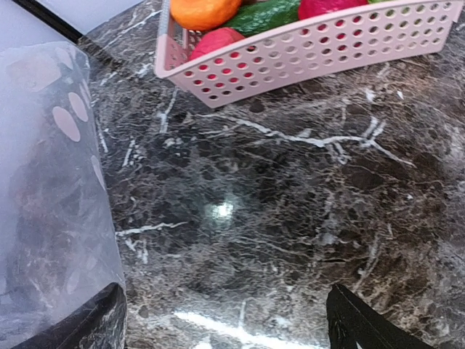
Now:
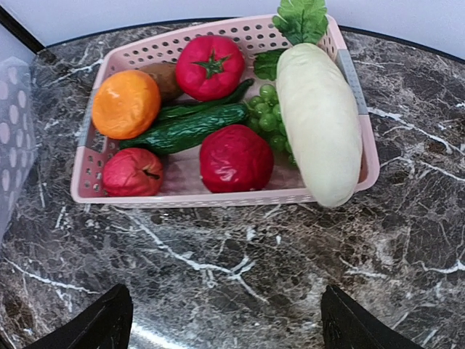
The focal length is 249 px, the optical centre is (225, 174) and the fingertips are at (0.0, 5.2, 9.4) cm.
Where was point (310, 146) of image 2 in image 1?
out of view
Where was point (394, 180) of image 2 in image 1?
out of view
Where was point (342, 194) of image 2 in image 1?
out of view
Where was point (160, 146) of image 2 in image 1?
[250, 28]
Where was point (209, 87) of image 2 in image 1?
out of view
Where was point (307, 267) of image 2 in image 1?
[439, 118]
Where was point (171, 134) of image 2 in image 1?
[260, 16]
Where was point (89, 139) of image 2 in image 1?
[170, 30]
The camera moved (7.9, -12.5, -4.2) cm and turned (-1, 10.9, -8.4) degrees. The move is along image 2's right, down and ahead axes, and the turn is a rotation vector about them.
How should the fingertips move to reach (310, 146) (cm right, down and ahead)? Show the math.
In image 1: out of view, so can't triangulate
Estimated depth: about 15.7 cm
Right of the camera: about 5.6 cm
Down from the camera: about -1.9 cm
Offset = (right, down, depth) - fingertips = (5.6, -1.9, 15.7) - (0.0, 5.2, 9.4) = (5.6, -7.1, 6.3) cm
Would the fingertips close on that exact spot? no
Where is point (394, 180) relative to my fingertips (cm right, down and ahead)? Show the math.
In image 1: out of view, so can't triangulate
Estimated depth: about 24.1 cm
Right of the camera: about 19.3 cm
Down from the camera: about 0.7 cm
Offset = (right, down, depth) - fingertips = (19.3, 0.7, 24.1) - (0.0, 5.2, 9.4) = (19.3, -4.5, 14.7) cm
Would the fingertips close on that exact spot? no
